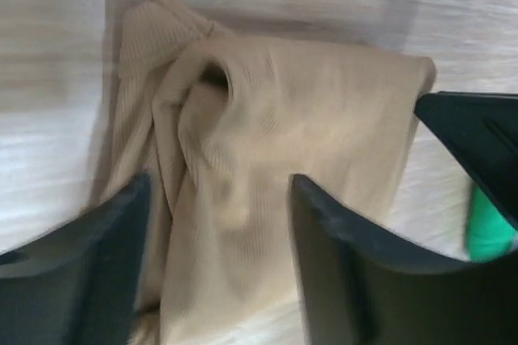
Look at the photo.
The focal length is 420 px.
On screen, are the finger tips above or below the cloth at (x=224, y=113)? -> Below
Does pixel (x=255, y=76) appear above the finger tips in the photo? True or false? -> True
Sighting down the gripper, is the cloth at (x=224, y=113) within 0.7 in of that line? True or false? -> True
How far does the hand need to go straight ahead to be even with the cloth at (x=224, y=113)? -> ~22 mm
